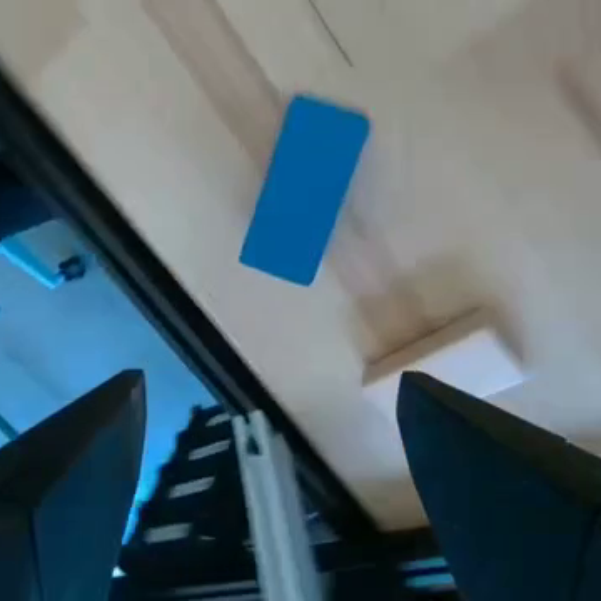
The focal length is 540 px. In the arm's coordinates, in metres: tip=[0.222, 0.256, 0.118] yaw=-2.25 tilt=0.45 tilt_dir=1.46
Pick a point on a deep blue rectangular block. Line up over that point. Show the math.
Deep blue rectangular block: at (323, 131)
Where the gripper would land: (382, 172)
Error right in the picture ≈ -0.022 m
Error up in the picture ≈ 0.017 m
Picture right, in the arm's axes = (cos(yaw), sin(yaw)) = (cos(-2.25), sin(-2.25)) = (-0.628, -0.778)
Picture up, in the arm's axes = (-sin(yaw), cos(yaw)) = (0.778, -0.628)
Move = error right × picture right + error up × picture up = -0.022 × (-0.628, -0.778) + 0.017 × (0.778, -0.628) = (0.027, 0.006) m
Goal = tip + move = (0.222, 0.256) + (0.027, 0.006) = (0.249, 0.262) m
Distance to move = √(0.027² + 0.006²) = 0.028 m
Lined up before the move (within 0.02 m)? 0.028 ≥ 0.02, so no
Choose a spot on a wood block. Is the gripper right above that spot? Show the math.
Wood block: at (464, 356)
Where the gripper would land: (382, 172)
Error right in the picture ≈ 0.047 m
Error up in the picture ≈ -0.069 m
Picture right, in the arm's axes = (cos(yaw), sin(yaw)) = (cos(-2.25), sin(-2.25)) = (-0.628, -0.778)
Picture up, in the arm's axes = (-sin(yaw), cos(yaw)) = (0.778, -0.628)
Move = error right × picture right + error up × picture up = 0.047 × (-0.628, -0.778) + (-0.069) × (0.778, -0.628) = (-0.083, 0.007) m
Goal = tip + move = (0.222, 0.256) + (-0.083, 0.007) = (0.139, 0.263) m
Distance to move = √((-0.083)² + 0.007²) = 0.083 m
Lined up (within 0.02 m)? 0.083 ≥ 0.02, so no
